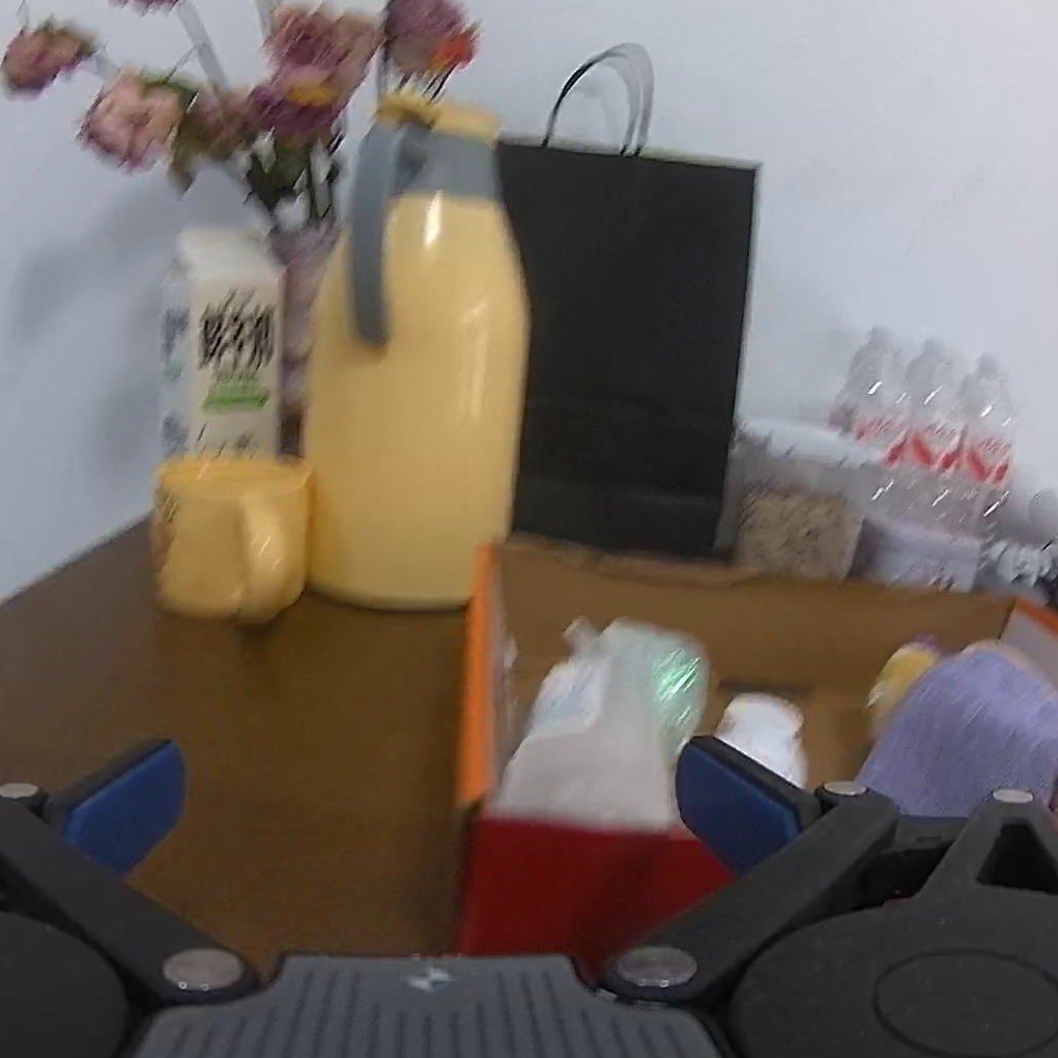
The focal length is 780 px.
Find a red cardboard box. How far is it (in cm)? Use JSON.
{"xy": [543, 886], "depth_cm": 16.9}
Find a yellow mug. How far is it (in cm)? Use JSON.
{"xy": [232, 517], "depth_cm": 41.2}
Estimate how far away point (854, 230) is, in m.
0.597
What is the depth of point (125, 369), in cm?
72.4
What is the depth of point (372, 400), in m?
0.443
